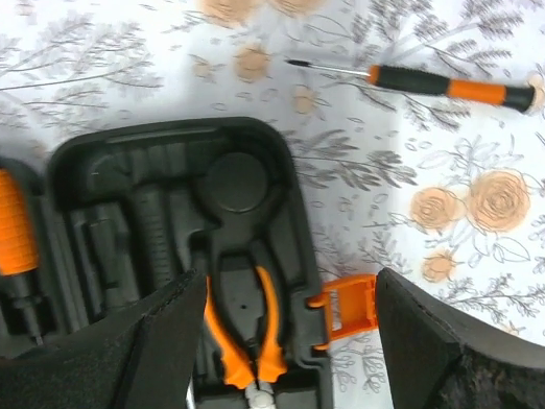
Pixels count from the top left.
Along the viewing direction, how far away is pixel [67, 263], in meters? Approximately 0.240 m.
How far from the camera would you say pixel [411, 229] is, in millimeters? Approximately 257 mm.
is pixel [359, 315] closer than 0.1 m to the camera No.
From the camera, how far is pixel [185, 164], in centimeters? Approximately 25.3 cm.
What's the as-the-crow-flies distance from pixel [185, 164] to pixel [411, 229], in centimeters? Approximately 14.7 cm.
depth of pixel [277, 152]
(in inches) Approximately 9.0 in.
